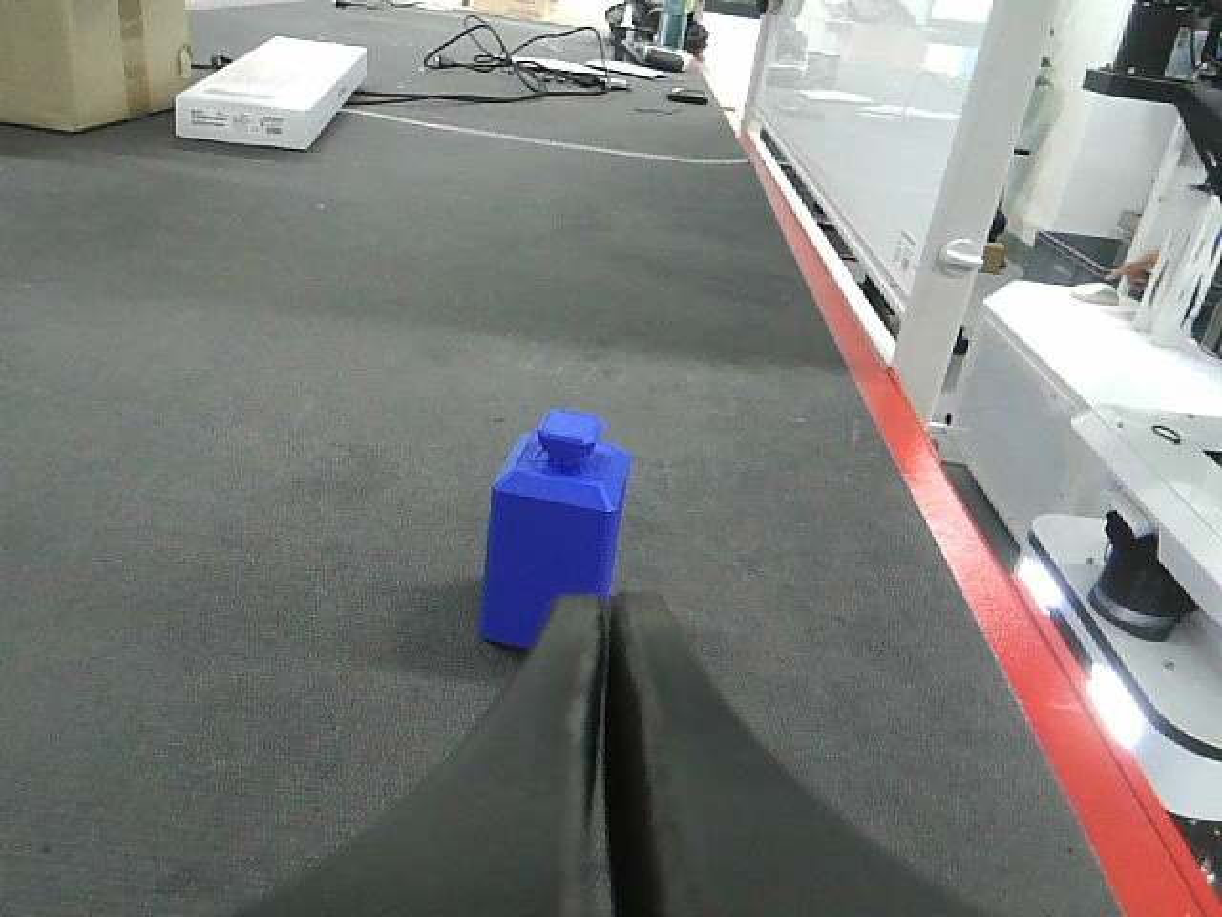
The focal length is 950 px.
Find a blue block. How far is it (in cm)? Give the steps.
Location: (556, 545)
Edge pixels: (489, 521), (617, 540)
Size in the image = √((617 - 489)² + (540 - 521)²) = 129 px
Real size ≈ 4.6 cm
Distance = focal length · real size / size in the image = 950 · 4.6 / 129 = 33.9 cm
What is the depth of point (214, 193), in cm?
85.6
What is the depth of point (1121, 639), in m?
1.151
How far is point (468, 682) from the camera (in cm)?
34.0
